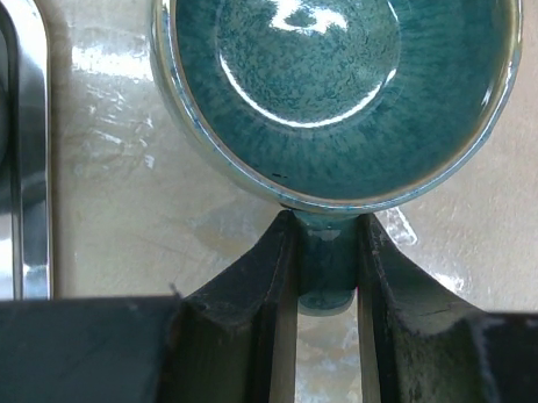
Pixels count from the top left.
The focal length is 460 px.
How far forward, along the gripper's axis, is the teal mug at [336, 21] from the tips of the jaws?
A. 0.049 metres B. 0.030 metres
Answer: A.
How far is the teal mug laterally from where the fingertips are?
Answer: 0.002 metres to the right
